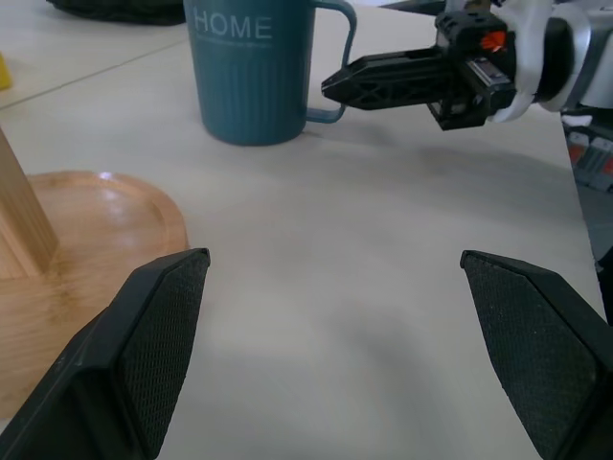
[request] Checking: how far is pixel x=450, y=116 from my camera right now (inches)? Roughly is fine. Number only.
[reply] 9
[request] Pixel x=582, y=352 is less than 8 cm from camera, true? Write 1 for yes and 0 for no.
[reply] 1
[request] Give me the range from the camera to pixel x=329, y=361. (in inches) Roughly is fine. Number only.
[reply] 6
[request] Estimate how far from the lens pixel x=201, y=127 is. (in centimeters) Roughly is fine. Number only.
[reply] 28
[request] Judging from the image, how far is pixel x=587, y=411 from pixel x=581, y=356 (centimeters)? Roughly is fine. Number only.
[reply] 1
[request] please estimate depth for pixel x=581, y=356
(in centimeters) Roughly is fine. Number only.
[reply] 6
